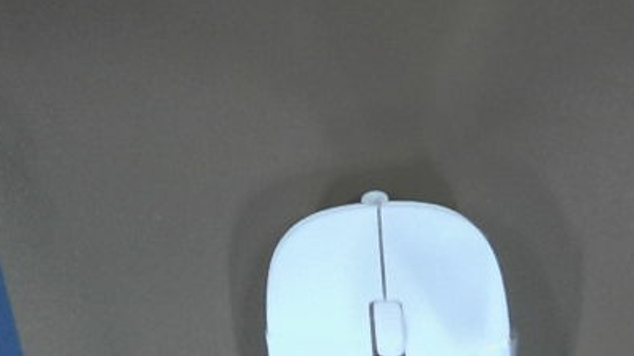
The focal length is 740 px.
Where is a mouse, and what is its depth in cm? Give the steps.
Position in the image: (388, 328)
Edge pixels: (265, 337), (510, 337)
Span in pixels = 510 − 265 = 245 px
Real span ≈ 5.6 cm
Depth = focal length × real span ÷ span in pixels = 740 × 5.6 ÷ 245 = 16.9 cm
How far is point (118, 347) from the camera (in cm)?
19.9
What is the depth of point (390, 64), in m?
0.163
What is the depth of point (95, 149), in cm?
17.3
